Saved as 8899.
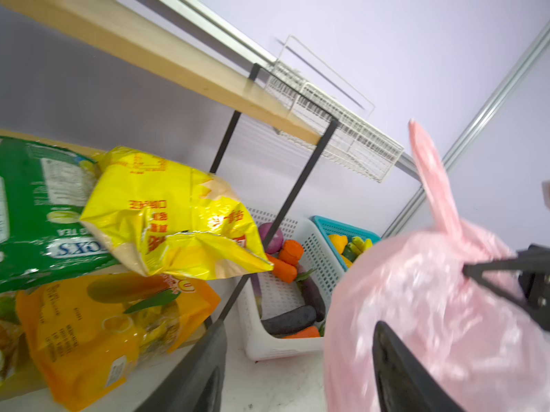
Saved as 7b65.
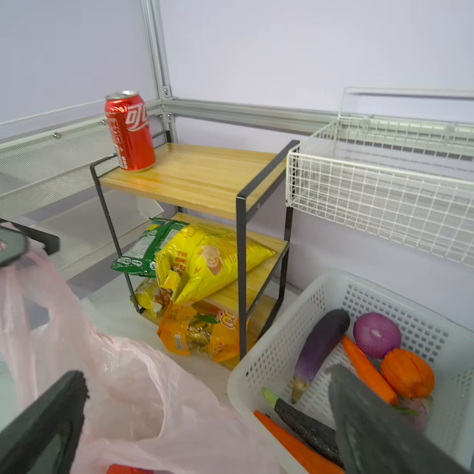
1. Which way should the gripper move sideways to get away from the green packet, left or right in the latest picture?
right
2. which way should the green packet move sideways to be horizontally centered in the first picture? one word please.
right
